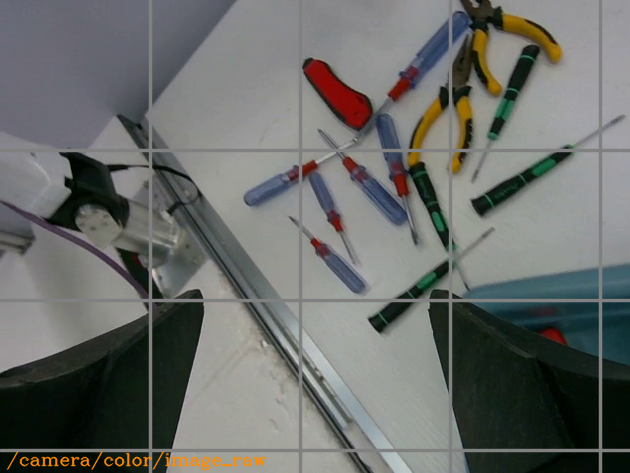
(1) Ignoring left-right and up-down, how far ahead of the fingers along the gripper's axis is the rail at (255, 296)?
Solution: 17.7 cm
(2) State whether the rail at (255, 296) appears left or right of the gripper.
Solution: left
